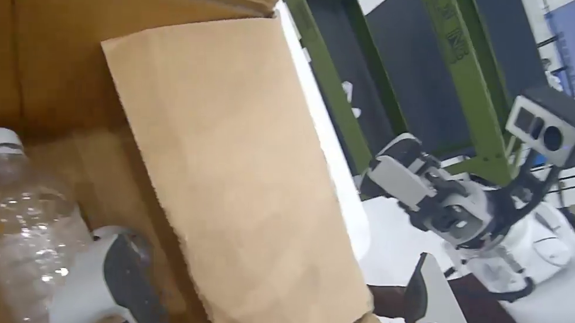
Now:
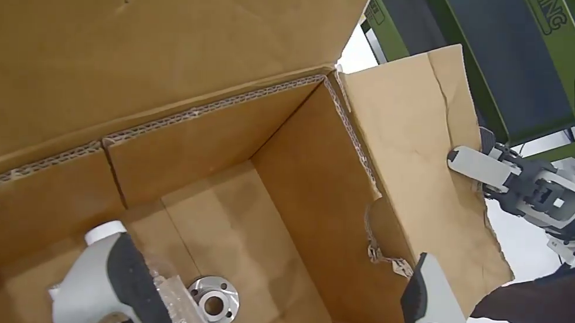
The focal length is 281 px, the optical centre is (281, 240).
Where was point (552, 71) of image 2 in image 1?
[454, 102]
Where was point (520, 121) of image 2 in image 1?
[428, 142]
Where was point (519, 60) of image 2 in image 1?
[428, 92]
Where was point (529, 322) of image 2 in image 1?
hidden
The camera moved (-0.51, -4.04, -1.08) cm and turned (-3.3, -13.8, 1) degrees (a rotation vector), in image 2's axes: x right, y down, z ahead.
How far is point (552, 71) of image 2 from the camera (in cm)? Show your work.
Same point in image 1: (454, 102)
Lens distortion: too large to triangulate
Depth ≈ 79.7 cm
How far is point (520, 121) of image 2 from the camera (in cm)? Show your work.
Same point in image 1: (428, 142)
Lens distortion: too large to triangulate
Depth ≈ 90.2 cm
